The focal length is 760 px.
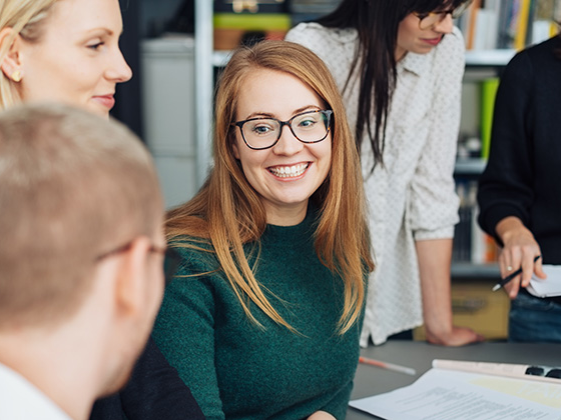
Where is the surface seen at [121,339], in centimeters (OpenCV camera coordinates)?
(-14, 12, 69)

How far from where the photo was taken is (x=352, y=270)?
4.82 ft

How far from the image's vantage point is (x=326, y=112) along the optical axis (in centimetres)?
140

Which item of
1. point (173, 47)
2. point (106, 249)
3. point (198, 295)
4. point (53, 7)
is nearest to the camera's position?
point (106, 249)

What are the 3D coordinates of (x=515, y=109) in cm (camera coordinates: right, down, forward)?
(55, -23, 182)

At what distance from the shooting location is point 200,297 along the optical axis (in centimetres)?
128

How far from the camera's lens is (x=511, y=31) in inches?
120

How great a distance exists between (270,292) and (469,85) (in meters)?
1.99

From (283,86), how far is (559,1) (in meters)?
2.00

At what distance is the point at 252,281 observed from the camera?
4.35 feet

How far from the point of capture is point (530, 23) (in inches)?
119

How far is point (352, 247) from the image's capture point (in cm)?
148

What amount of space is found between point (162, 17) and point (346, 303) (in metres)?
2.32

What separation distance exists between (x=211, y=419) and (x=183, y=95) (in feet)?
6.67

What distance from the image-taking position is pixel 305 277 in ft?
4.64

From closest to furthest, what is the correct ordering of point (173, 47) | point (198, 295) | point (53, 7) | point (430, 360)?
point (53, 7)
point (198, 295)
point (430, 360)
point (173, 47)

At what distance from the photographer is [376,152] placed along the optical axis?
1.74m

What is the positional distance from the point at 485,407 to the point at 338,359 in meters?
0.26

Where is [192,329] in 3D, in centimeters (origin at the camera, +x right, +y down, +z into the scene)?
(-14, 20, 125)

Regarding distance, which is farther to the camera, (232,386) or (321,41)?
(321,41)

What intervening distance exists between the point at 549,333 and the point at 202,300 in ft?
3.00

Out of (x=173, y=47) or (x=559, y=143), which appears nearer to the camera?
(x=559, y=143)

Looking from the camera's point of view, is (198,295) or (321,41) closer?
(198,295)
